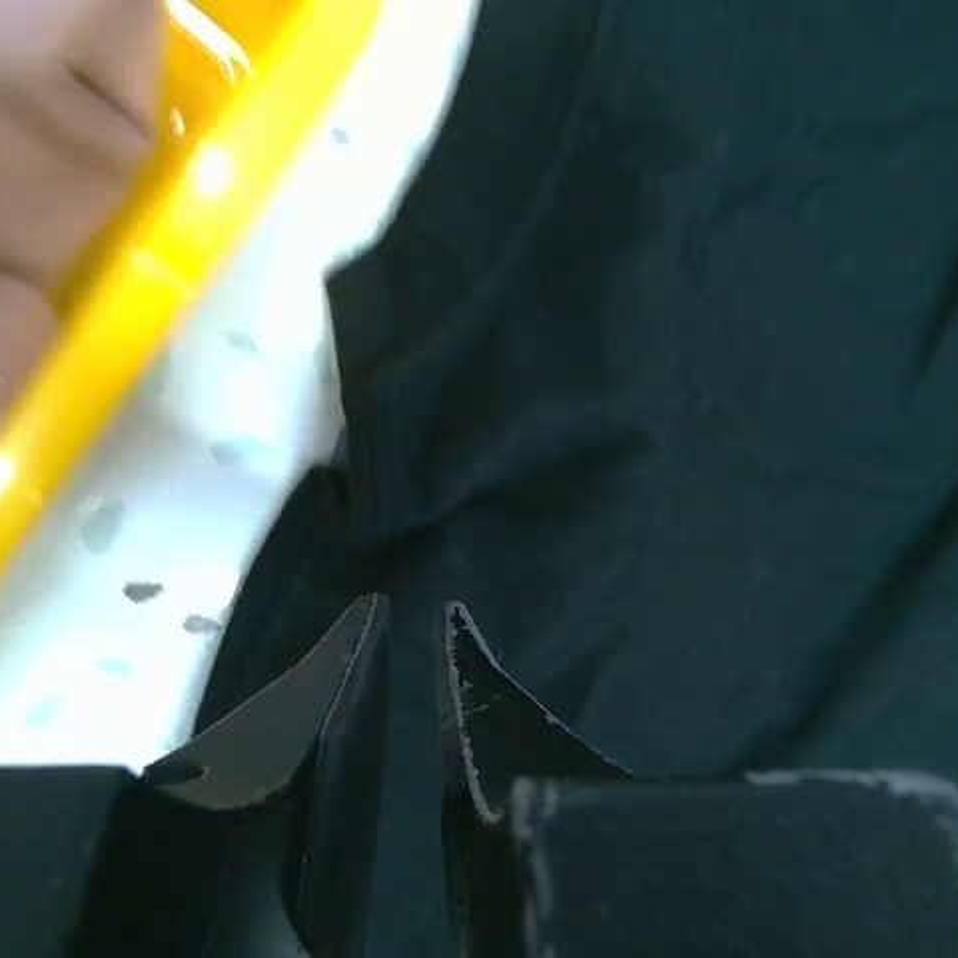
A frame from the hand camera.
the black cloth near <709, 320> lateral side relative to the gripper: right
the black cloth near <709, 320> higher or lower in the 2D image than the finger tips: higher
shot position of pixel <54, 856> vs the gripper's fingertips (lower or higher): lower
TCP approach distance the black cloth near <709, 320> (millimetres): 95
